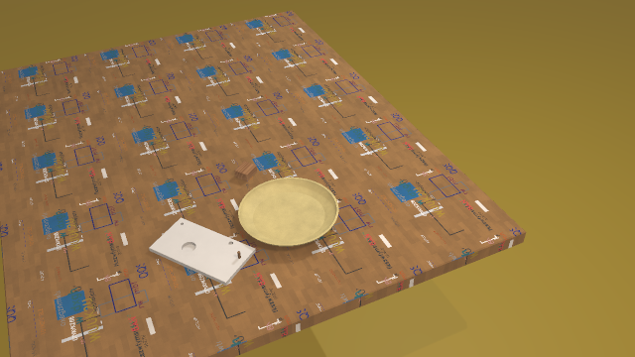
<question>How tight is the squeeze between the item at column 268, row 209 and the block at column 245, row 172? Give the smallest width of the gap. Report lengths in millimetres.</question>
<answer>46 millimetres</answer>
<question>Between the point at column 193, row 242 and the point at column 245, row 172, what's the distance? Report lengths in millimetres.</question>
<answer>198 millimetres</answer>
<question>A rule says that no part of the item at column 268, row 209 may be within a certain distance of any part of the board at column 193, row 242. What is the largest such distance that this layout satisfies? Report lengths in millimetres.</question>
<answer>15 millimetres</answer>
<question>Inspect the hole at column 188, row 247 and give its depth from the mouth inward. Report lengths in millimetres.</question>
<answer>7 millimetres</answer>
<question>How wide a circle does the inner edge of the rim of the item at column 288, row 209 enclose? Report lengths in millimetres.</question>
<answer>177 millimetres</answer>
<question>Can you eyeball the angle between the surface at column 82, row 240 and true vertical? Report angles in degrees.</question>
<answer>90 deg</answer>
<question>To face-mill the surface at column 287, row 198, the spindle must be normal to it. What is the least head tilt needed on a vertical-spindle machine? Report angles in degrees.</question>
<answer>0 deg</answer>
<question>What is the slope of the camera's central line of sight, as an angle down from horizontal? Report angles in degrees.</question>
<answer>40 deg</answer>
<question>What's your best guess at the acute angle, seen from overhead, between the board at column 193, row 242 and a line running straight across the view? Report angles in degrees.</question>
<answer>29 deg</answer>
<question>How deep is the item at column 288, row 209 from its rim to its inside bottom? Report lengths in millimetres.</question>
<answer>17 millimetres</answer>
